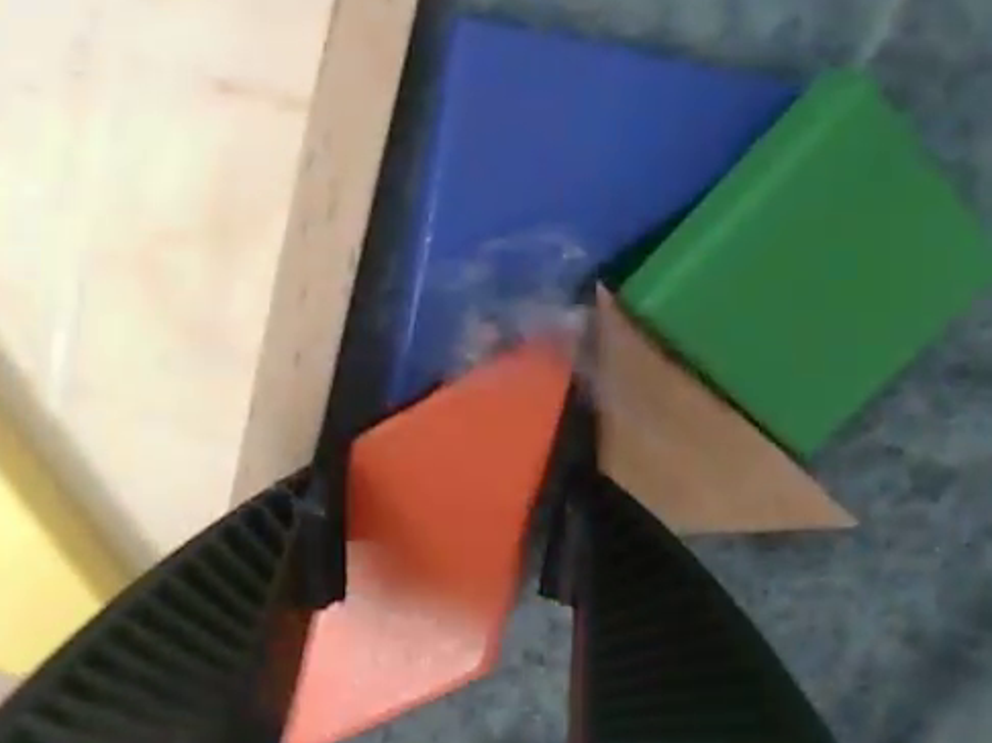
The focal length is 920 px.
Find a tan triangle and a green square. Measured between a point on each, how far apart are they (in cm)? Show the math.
Tan triangle: pixel (697, 456), depth ≈ 11.9 cm
Green square: pixel (809, 264), depth ≈ 10.9 cm
Gap across the image ≈ 2.6 cm
Depth gap = 11.9 − 10.9 = 1.0 cm
Straight-line distance = √(gap across the image² + depth gap²) = √(2.6² + 1.0²) = 2.8 cm
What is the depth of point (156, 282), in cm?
11.9
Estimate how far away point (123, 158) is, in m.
0.116
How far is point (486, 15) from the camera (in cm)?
11.4
